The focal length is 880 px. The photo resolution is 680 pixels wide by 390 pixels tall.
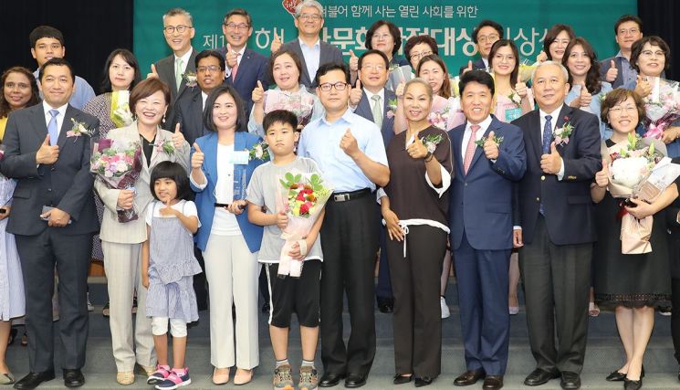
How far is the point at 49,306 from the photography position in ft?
16.3

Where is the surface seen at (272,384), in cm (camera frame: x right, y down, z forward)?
(-38, 106, 488)

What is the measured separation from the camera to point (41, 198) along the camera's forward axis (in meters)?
4.89

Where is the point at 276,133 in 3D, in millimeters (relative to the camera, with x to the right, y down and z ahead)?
(-341, -327, 4688)

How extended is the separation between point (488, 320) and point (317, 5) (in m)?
2.54

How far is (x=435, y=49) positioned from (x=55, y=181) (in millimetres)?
2705

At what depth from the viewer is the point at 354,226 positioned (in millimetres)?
4711

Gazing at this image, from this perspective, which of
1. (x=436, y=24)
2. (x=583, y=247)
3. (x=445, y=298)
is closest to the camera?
(x=583, y=247)

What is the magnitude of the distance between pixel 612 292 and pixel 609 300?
47 millimetres

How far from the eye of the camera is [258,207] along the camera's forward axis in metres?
4.70

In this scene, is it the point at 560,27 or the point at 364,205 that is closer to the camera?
the point at 364,205

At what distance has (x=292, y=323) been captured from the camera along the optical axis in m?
5.48

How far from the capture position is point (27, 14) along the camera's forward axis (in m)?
8.06

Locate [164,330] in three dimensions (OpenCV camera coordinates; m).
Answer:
(-0.96, 0.74, 4.81)

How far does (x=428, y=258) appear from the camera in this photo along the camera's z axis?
4742mm

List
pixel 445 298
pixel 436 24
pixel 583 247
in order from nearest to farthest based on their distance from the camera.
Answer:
pixel 583 247 → pixel 445 298 → pixel 436 24

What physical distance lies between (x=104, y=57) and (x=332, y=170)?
13.7ft

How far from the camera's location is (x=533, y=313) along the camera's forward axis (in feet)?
15.7

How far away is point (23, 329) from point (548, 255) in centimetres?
328

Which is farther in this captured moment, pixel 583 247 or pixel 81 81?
pixel 81 81

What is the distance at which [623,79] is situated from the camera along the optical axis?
595cm

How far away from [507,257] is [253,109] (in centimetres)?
173

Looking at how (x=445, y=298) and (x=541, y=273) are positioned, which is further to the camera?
(x=445, y=298)
